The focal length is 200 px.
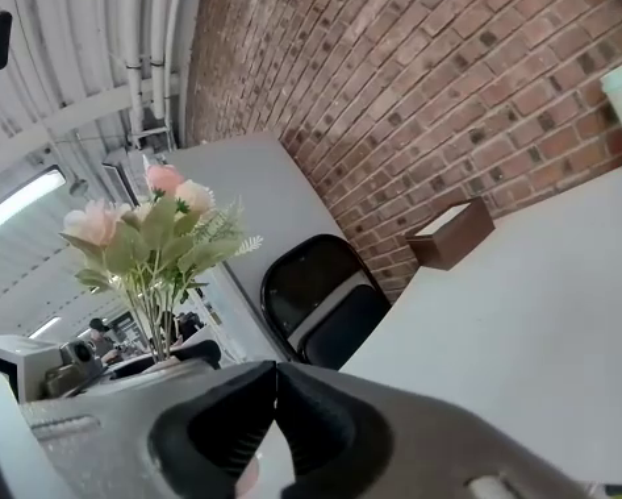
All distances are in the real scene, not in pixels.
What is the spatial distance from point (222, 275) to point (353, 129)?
687mm

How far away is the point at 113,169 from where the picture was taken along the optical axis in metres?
1.316

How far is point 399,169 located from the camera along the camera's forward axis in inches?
26.16

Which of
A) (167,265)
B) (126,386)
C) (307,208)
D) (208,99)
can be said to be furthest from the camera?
(208,99)

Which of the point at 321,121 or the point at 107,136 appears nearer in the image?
the point at 321,121

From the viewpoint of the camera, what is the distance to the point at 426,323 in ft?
1.164

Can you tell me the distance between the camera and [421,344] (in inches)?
12.35

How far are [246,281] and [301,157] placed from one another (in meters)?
0.652

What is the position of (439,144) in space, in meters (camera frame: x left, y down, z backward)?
(-0.397, -0.315, -0.541)

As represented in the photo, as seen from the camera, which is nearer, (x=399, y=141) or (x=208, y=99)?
(x=399, y=141)

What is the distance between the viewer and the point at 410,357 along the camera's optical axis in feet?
0.979

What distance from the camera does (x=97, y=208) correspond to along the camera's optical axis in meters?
0.097

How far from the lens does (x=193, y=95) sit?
1205 mm

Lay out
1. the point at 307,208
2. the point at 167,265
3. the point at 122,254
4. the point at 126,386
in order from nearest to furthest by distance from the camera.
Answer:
the point at 126,386, the point at 122,254, the point at 167,265, the point at 307,208

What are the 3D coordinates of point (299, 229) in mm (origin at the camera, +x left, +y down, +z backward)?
(43, -74, -744)

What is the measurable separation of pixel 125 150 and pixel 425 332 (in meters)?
2.610

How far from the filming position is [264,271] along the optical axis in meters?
0.615

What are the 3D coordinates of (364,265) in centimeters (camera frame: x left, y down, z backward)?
(-21.8, 6.2, -80.9)

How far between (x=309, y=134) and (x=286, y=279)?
63.5cm

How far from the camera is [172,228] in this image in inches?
5.20

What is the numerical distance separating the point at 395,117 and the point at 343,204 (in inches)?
15.87

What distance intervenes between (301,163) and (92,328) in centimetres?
261.2

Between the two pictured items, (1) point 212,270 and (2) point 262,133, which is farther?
(2) point 262,133
